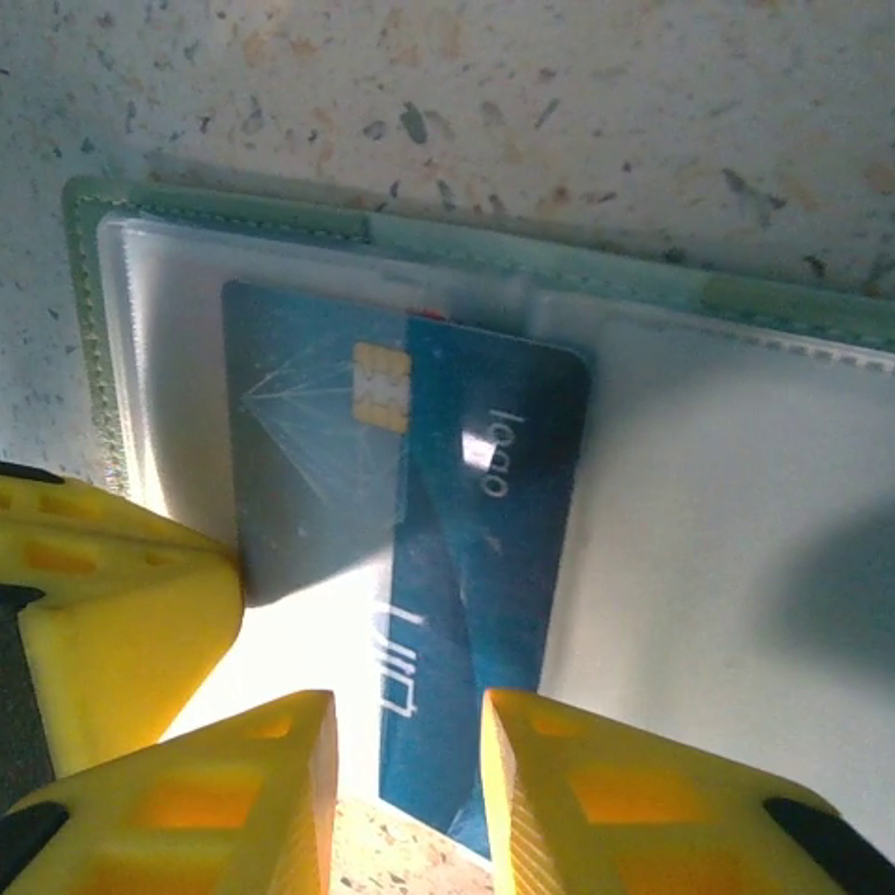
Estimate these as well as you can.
How far are the gripper fingertips from the blue card, in centimetres?
Answer:
About 3.7 centimeters.
